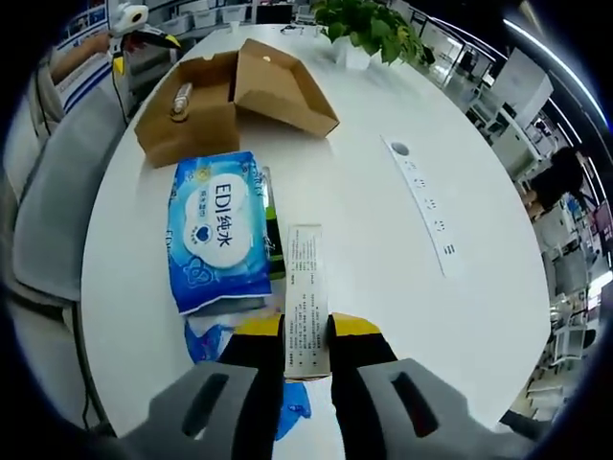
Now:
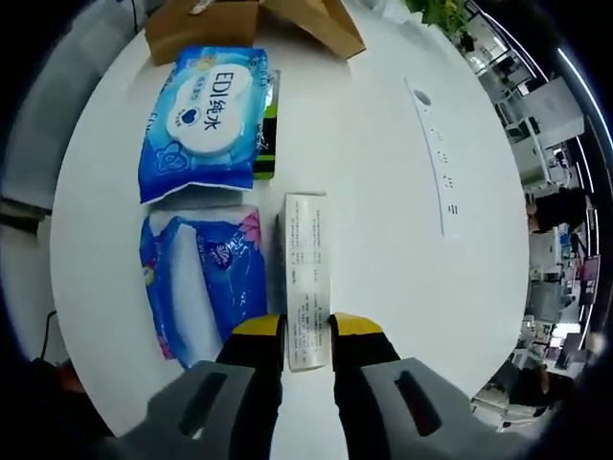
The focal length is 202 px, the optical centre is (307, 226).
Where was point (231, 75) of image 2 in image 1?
[228, 186]
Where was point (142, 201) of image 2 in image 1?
[180, 311]
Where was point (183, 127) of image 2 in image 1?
[200, 245]
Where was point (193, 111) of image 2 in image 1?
[205, 228]
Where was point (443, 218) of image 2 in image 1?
[442, 261]
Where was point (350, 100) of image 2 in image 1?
[335, 180]
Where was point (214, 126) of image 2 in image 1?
[226, 242]
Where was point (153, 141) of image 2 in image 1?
[177, 258]
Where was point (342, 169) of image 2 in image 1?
[341, 251]
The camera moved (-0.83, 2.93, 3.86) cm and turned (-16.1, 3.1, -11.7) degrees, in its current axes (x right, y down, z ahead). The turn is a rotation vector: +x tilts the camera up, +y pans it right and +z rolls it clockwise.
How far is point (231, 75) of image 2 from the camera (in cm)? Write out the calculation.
Match in image 1: (228, 186)
Lens distortion: too large to triangulate
Depth ≈ 14.7 cm
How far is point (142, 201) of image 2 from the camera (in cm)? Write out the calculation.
Match in image 1: (180, 311)
Lens distortion: too large to triangulate
Depth ≈ 11.8 cm
